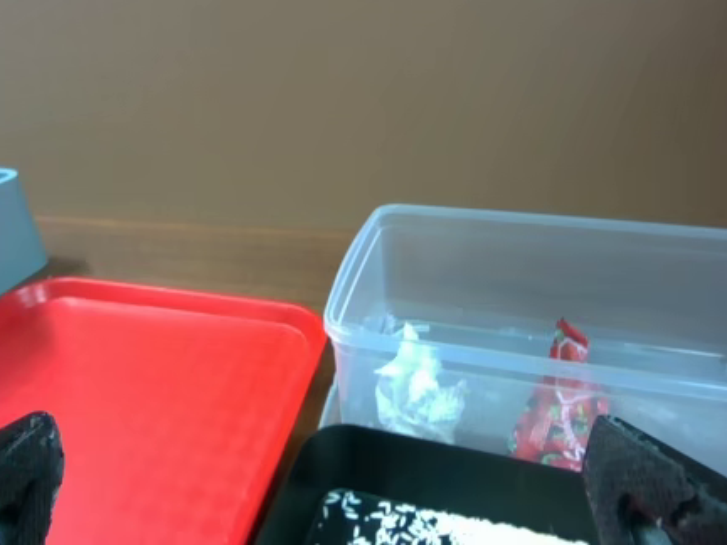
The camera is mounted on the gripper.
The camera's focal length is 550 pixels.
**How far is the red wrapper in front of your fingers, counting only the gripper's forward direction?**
5.1 inches

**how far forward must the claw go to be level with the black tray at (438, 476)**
5.5 inches

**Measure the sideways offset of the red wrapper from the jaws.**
right: 4.5 inches

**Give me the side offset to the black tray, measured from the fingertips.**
right: 2.4 inches

